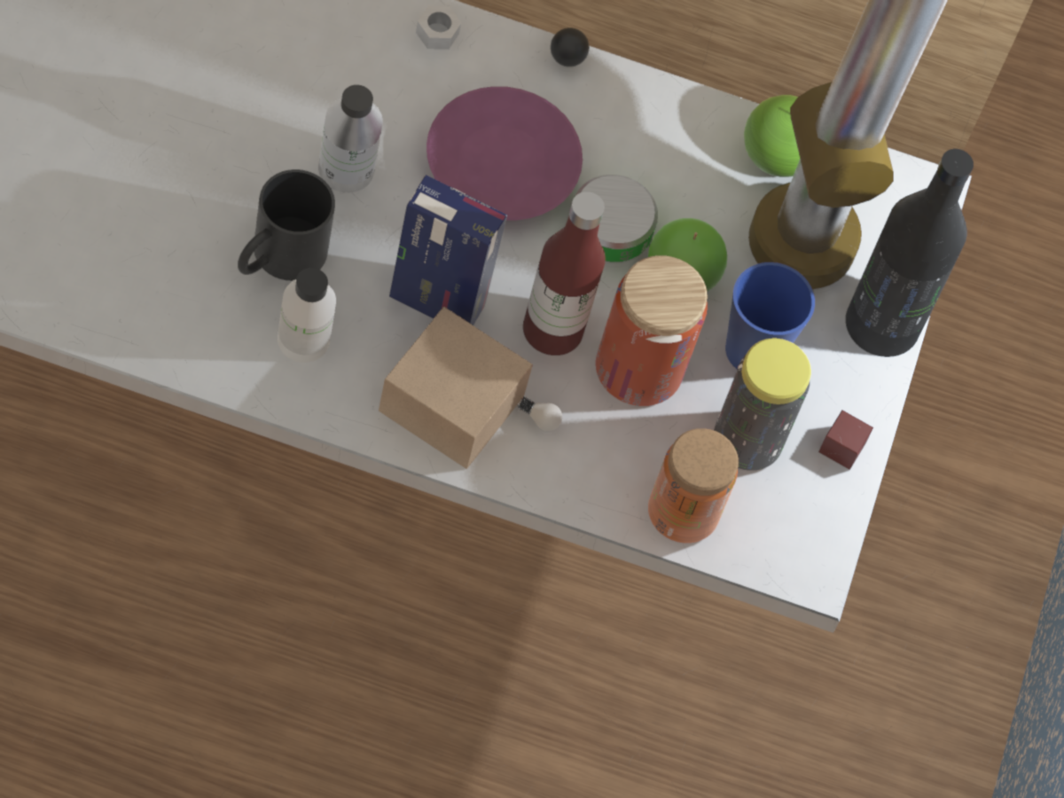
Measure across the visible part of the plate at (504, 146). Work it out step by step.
True span ~ 15.4 cm
Opposite edges: (440, 110), (574, 186)
Span in pixels = sqrt((574 - 440)**2 + (186 - 110)**2) = 154 px
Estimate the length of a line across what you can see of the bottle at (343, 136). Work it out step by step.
True span ~ 5.5 cm
Opposite edges: (322, 133), (378, 143)
Span in pixels = sqrt((378 - 322)**2 + (143 - 133)**2) = 57 px
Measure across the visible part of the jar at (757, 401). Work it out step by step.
True span ~ 6.8 cm
Opposite edges: (729, 389), (796, 418)
Span in pixels = sqrt((796 - 729)**2 + (418 - 389)**2) = 73 px
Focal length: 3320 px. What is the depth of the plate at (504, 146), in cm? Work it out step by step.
Distance from the camera = focal length * true span / span in pixels = 3320 * 15.4 / 154 = 332.0 cm
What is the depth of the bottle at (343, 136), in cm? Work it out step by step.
Distance from the camera = focal length * true span / span in pixels = 3320 * 5.5 / 57 = 320.4 cm
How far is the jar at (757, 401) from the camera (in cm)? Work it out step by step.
Distance from the camera = focal length * true span / span in pixels = 3320 * 6.8 / 73 = 309.3 cm
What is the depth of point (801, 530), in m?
3.155
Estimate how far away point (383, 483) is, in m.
3.830
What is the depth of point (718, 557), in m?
3.130
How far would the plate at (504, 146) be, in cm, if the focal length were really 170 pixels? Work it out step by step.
Distance from the camera = focal length * true span / span in pixels = 170 * 15.4 / 154 = 17.0 cm
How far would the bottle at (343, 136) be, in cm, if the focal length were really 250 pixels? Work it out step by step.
Distance from the camera = focal length * true span / span in pixels = 250 * 5.5 / 57 = 24.1 cm
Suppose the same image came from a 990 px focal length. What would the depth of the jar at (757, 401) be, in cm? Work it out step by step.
Distance from the camera = focal length * true span / span in pixels = 990 * 6.8 / 73 = 92.2 cm
